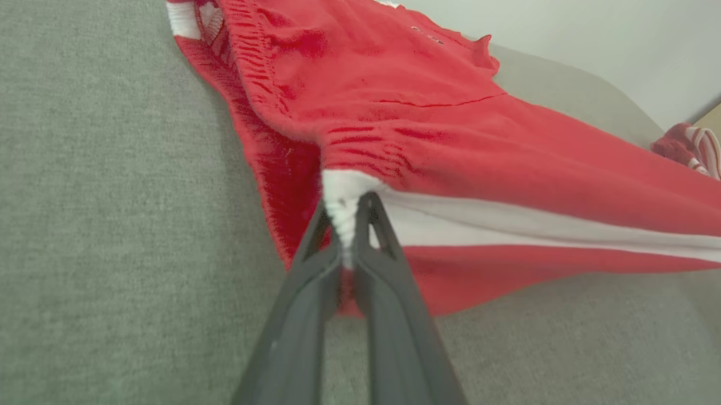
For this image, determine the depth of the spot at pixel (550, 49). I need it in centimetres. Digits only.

73.4

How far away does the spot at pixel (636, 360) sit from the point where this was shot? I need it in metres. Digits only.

0.218

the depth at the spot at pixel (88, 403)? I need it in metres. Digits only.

0.101

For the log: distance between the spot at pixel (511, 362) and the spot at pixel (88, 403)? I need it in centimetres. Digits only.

16.0

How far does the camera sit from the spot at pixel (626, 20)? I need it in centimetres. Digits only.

73.9

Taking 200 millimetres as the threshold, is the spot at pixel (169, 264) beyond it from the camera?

No.

